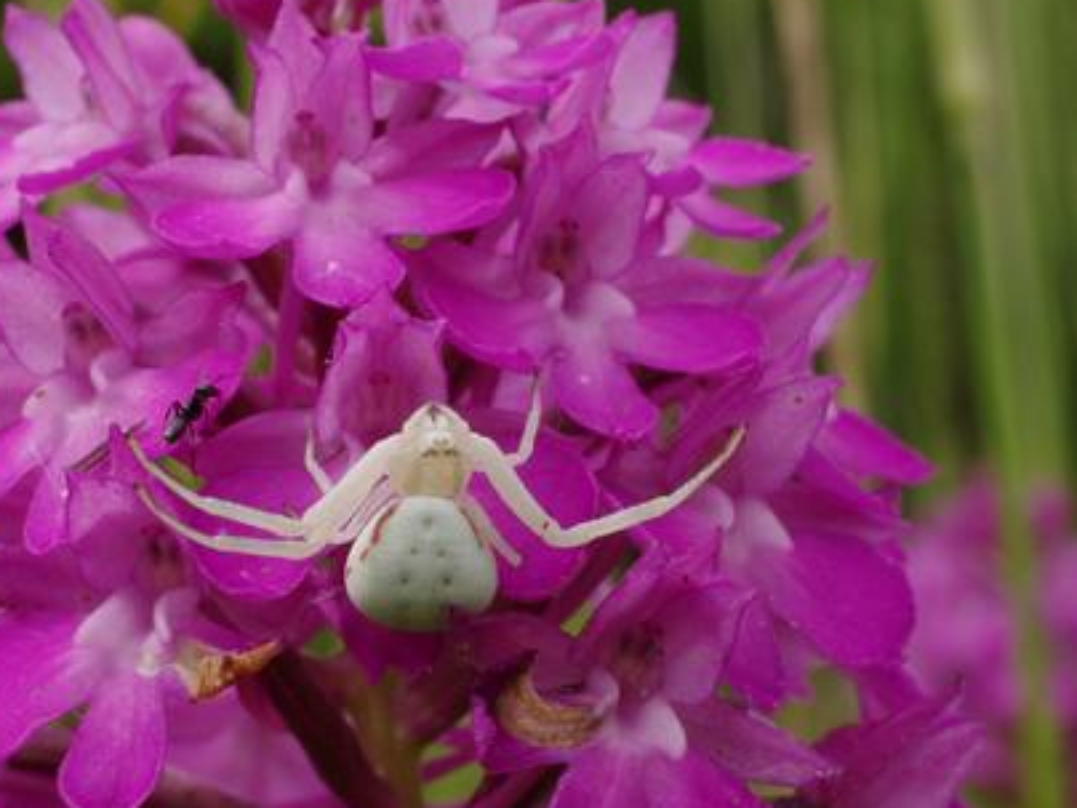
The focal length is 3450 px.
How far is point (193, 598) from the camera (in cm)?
12.7
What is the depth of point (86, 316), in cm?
13.0
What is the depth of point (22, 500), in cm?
13.0
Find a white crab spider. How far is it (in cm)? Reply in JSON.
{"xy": [417, 516], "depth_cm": 12.0}
